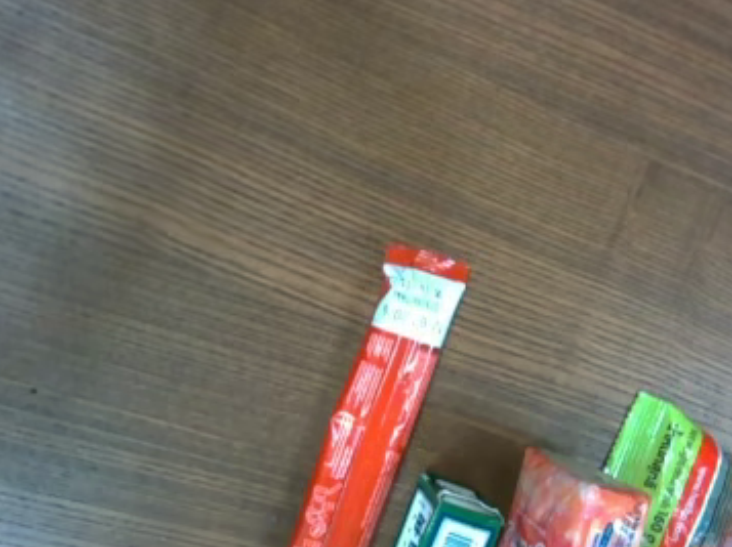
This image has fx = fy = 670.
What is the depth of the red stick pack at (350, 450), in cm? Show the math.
Actual size ~ 2.8 cm
Edge pixels: (325, 442), (396, 467)
Size in pixels = sqrt((396 - 325)**2 + (467 - 442)**2) = 75 px
Distance = focal length * actual size / size in pixels = 670 * 2.8 / 75 = 25.0 cm
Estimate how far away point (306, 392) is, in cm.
24.2
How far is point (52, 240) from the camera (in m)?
0.22
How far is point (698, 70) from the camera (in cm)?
25.5
